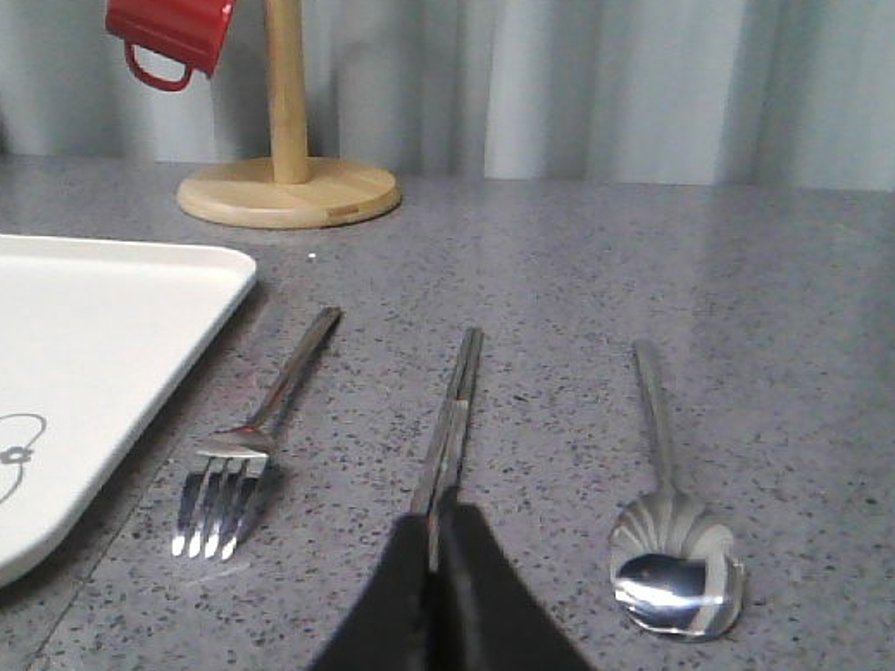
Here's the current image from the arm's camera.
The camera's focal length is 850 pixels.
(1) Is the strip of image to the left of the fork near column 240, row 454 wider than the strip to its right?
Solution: No
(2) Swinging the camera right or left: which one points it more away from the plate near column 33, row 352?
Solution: Right
